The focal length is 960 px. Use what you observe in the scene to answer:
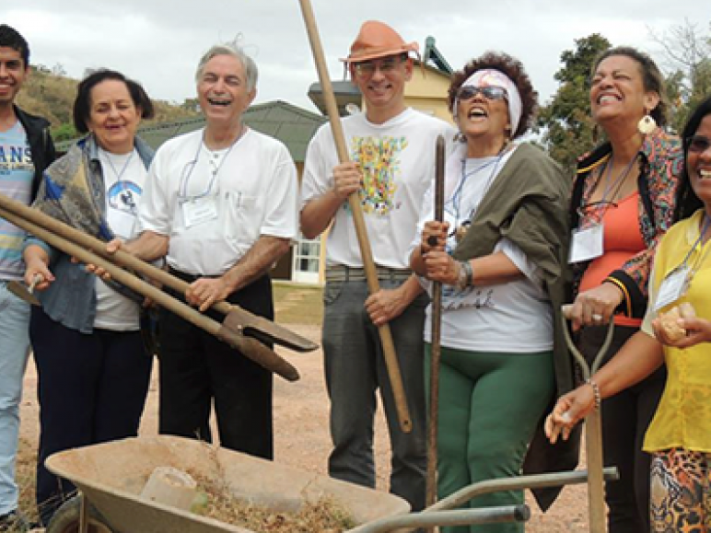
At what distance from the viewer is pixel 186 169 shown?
4.18m

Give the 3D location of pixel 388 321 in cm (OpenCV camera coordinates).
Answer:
(13, 23, 392)

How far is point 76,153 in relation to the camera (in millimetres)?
4413

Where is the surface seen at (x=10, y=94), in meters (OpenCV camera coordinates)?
(-1.63, -0.81, 4.52)

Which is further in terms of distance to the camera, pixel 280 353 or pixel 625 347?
pixel 280 353

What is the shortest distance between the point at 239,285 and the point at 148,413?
4.04 meters

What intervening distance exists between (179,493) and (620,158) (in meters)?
1.99

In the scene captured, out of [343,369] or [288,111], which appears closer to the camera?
[343,369]

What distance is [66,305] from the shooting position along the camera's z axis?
426cm

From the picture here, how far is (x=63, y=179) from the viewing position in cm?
434

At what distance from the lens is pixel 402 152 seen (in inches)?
159

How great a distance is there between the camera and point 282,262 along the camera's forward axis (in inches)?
939

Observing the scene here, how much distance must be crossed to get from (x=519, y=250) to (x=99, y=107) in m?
2.09

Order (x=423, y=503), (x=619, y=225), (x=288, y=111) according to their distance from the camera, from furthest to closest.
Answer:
(x=288, y=111), (x=423, y=503), (x=619, y=225)

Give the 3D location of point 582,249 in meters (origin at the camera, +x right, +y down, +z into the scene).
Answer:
(0.82, -0.06, 3.47)

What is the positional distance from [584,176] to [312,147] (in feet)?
4.02

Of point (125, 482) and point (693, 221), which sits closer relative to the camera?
point (693, 221)

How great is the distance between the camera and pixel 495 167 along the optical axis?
145 inches

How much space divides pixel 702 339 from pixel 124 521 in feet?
5.97

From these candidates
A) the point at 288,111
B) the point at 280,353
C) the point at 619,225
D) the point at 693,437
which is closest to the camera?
the point at 693,437

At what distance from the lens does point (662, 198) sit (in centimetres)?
329

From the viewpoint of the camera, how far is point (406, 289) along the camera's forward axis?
152 inches

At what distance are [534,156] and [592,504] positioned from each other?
152 cm
